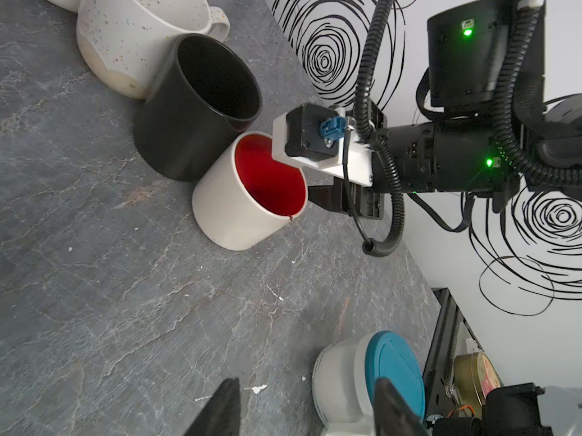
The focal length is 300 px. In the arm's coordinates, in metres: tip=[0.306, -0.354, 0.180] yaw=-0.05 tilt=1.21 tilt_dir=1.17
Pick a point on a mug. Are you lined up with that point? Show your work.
Mug: at (122, 8)
Spot straight below the gripper: (126, 422)
Offset right in the picture ≈ -0.102 m
Offset up in the picture ≈ 0.233 m
Picture right, in the arm's axes = (cos(yaw), sin(yaw)) = (cos(-0.05), sin(-0.05)) = (0.999, -0.050)
Picture up, in the arm's axes = (-sin(yaw), cos(yaw)) = (0.050, 0.999)
Move = offset right * picture right + offset up * picture up = -0.102 * (0.999, -0.050) + 0.233 * (0.050, 0.999) = (-0.090, 0.238) m
New position = tip + move = (0.306, -0.354) + (-0.090, 0.238) = (0.216, -0.116) m
Distance to move = sqrt((-0.090)^2 + 0.238^2) = 0.254 m
Lined up (within 0.02 m)? 0.254 >= 0.02, so no
